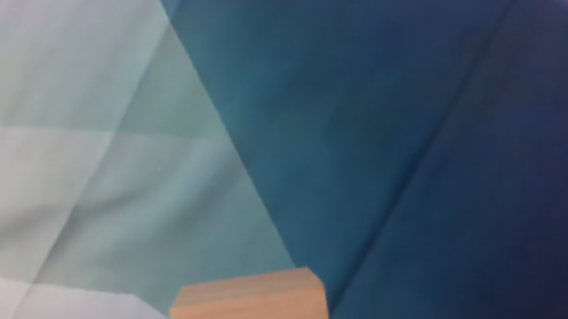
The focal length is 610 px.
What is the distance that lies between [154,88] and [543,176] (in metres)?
0.281

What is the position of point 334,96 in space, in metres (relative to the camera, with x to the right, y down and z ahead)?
(0.036, -0.045, 0.432)

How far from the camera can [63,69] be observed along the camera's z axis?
1.419ft

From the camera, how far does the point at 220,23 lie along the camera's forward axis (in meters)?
0.430

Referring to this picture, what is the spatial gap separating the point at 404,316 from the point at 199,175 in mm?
180

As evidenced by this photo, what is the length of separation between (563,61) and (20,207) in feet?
1.305

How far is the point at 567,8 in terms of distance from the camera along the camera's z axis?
42.8 cm

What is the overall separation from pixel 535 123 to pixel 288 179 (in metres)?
0.176

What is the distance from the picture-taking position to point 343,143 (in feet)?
1.423

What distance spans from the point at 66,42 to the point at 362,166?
0.228 metres

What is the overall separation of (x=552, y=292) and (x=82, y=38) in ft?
1.245

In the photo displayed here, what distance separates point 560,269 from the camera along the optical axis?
43.7cm

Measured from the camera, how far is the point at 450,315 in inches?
17.31

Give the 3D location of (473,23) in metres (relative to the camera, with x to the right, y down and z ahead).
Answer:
(0.131, -0.094, 0.429)

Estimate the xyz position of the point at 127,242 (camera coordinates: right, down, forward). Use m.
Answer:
(-0.115, 0.061, 0.440)

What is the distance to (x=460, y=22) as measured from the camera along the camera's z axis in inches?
16.87

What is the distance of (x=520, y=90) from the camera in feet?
1.413

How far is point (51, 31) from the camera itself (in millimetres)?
431
